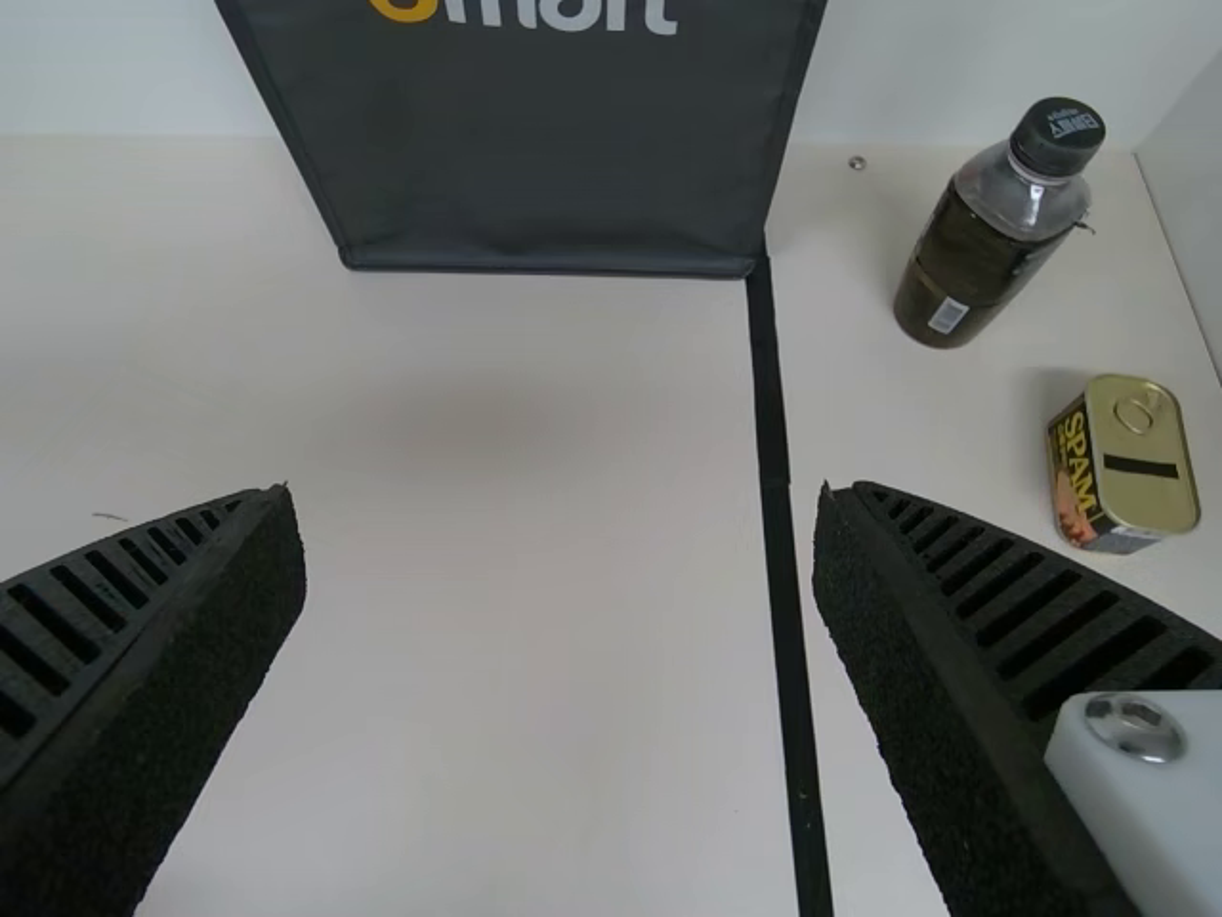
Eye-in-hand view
1. If the robot must leave behind whichever item appears nearer the top of the photo, which of the black strip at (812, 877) or the bottle at (1012, 205) does it take?
A) the black strip
B) the bottle
A
2. Which would a vertical shutter slit moving right-to-left across the frame expose last, the black strip or the bottle at (1012, 205)?
A) the bottle
B) the black strip
B
3. If the wrist turned the camera toward the bottle at (1012, 205), would it be turning left or right?
A) left
B) right
B
